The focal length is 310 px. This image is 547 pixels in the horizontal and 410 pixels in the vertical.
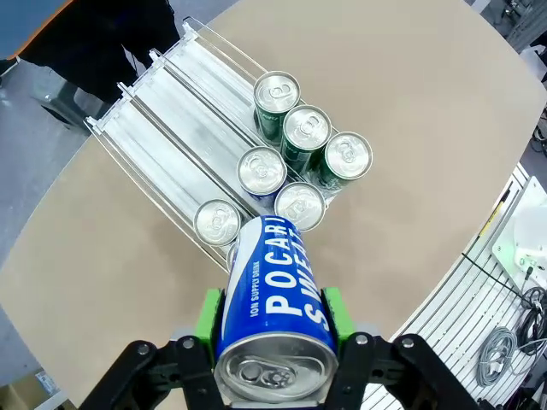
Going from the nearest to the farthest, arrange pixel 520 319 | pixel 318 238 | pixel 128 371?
1. pixel 128 371
2. pixel 318 238
3. pixel 520 319

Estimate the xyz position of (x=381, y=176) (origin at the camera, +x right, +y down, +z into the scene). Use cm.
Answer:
(16.5, -4.7, 45.6)

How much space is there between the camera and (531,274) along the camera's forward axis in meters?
0.529

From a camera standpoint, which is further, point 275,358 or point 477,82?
point 477,82

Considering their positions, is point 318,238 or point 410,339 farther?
point 318,238

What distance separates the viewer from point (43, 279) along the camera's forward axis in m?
0.444

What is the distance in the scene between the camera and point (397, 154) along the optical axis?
0.459m

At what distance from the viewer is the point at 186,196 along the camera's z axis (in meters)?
0.449

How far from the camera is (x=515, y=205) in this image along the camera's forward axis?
0.581m

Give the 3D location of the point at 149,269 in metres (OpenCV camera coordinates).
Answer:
(-0.196, 0.098, 0.446)

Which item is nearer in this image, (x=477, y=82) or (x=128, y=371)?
(x=128, y=371)

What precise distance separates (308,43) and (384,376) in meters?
0.507

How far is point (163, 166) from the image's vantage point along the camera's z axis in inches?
17.94

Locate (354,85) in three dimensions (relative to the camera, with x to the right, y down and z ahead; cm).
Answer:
(13.0, -19.8, 46.8)

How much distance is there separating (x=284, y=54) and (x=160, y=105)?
22.2cm

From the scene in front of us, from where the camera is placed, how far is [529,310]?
0.555m

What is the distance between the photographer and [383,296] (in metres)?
0.441

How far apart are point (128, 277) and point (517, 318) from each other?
2.844 ft

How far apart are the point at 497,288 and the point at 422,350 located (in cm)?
67.6

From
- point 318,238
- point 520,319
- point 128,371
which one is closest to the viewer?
point 128,371

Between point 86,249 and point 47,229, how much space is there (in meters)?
0.102

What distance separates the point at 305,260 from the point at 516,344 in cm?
75.2

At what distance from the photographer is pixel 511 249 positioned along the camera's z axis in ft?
1.844
